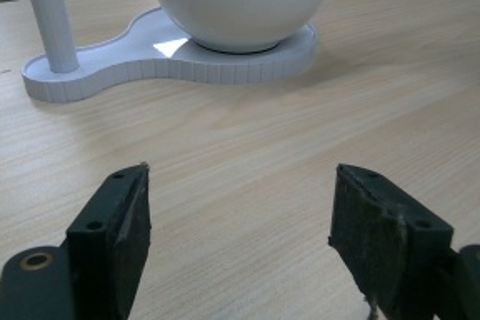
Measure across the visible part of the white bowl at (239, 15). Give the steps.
Real size ≈ 11.0 cm
Opposite edges: (164, 9), (315, 9)
Apparent size = 315 − 164 = 151 px
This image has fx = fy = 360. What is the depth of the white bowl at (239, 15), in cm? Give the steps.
Depth = focal length × real size / apparent size = 360 × 11.0 / 151 = 26.2 cm
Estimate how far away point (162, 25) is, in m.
0.327
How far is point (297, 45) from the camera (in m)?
0.299
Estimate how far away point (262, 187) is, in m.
0.186
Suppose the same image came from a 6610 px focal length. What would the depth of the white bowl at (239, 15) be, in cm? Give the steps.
Depth = focal length × real size / apparent size = 6610 × 11.0 / 151 = 481.5 cm
